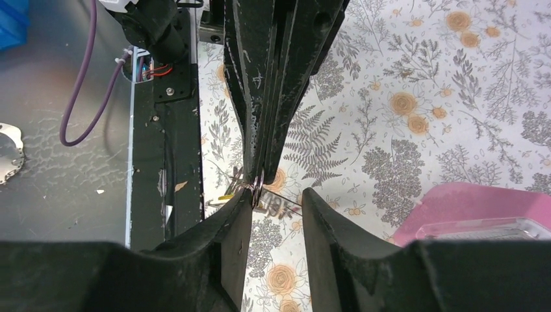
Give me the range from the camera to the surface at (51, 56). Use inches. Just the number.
22.6
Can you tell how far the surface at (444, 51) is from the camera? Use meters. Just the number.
0.460
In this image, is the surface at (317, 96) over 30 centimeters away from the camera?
yep
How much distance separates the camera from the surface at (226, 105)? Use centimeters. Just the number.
48.7
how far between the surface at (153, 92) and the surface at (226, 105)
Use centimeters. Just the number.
14.0
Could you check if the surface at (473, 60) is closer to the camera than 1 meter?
yep
